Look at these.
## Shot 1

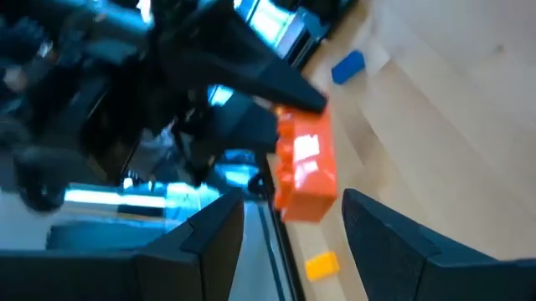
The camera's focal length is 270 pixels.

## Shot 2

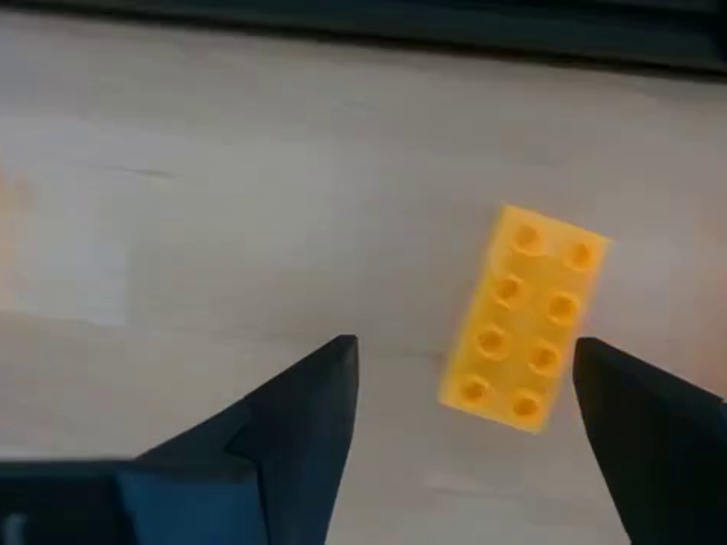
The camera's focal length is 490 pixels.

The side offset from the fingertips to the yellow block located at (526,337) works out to 0.02 m right.
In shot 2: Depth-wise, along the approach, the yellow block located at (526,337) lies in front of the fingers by 0.04 m.
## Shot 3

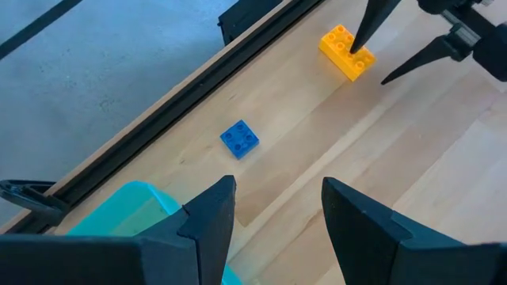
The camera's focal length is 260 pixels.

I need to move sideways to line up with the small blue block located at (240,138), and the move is 0.03 m left.
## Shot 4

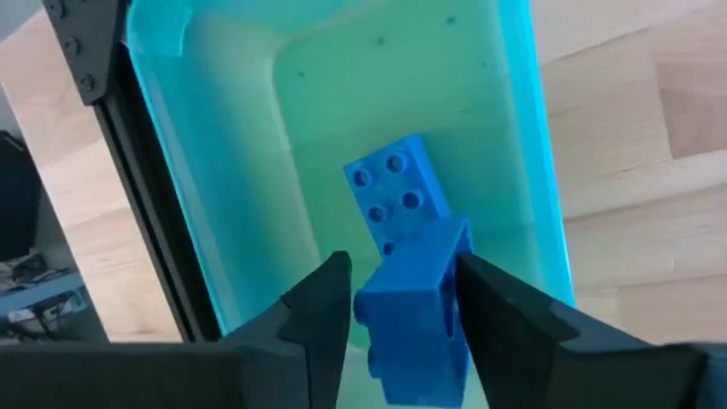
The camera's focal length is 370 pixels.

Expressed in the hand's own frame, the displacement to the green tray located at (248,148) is 0.07 m left, 0.02 m up and 0.09 m forward.
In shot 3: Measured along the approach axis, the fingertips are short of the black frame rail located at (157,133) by 0.20 m.
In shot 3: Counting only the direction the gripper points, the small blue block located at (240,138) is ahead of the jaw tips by 0.18 m.
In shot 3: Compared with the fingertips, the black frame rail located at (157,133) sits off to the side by 0.13 m left.
